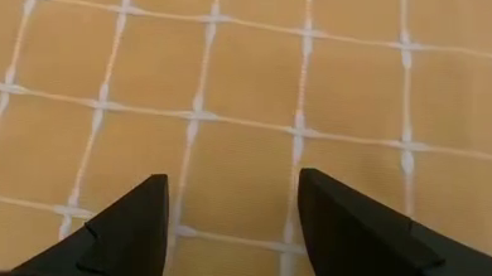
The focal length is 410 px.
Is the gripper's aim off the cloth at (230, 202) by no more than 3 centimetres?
yes

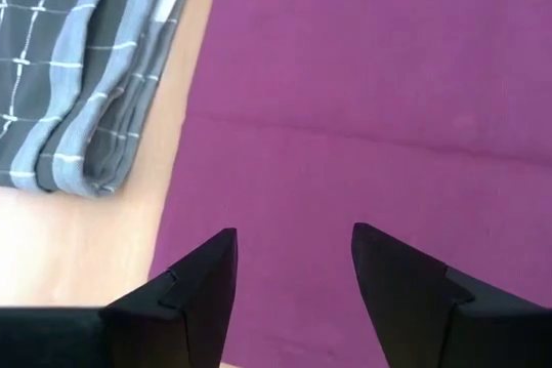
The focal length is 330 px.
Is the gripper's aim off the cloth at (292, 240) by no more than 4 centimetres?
yes

